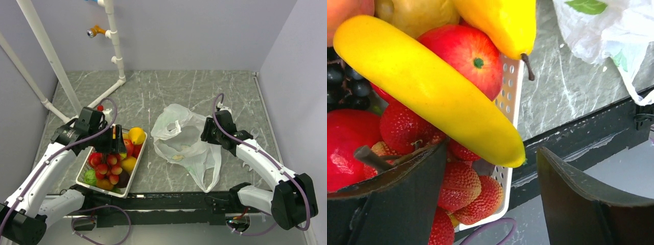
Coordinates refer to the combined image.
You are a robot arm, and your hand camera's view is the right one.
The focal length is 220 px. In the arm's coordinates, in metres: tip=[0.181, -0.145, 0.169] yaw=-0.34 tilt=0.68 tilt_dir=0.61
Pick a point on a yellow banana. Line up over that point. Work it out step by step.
Yellow banana: pixel (427, 86)
Spot straight below the gripper: (491, 149)
Offset right in the image ~ -0.037 m
Offset up in the image ~ 0.044 m
Image right, in the arm's axes = (cos(yaw), sin(yaw)) = (cos(-0.34), sin(-0.34)) = (0.943, -0.333)
Image up, in the arm's axes = (-sin(yaw), cos(yaw)) = (0.333, 0.943)
Move = offset right * image right + offset up * image up = -0.037 * (0.943, -0.333) + 0.044 * (0.333, 0.943) = (-0.020, 0.054) m
Goal = tip + move = (0.181, -0.145) + (-0.020, 0.054) = (0.161, -0.091) m
Distance to move = sqrt((-0.020)**2 + 0.054**2) = 0.058 m
Already lined up (within 0.02 m)? 0.058 >= 0.02, so no
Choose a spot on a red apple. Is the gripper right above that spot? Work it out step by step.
Red apple: pixel (470, 53)
Spot straight below the gripper: (491, 149)
Offset right in the image ~ 0.000 m
Offset up in the image ~ 0.060 m
Image right, in the arm's axes = (cos(yaw), sin(yaw)) = (cos(-0.34), sin(-0.34)) = (0.943, -0.333)
Image up, in the arm's axes = (-sin(yaw), cos(yaw)) = (0.333, 0.943)
Move = offset right * image right + offset up * image up = 0.000 * (0.943, -0.333) + 0.060 * (0.333, 0.943) = (0.020, 0.057) m
Goal = tip + move = (0.181, -0.145) + (0.020, 0.057) = (0.201, -0.088) m
Distance to move = sqrt(0.020**2 + 0.057**2) = 0.060 m
Lined up (within 0.02 m)? 0.060 >= 0.02, so no
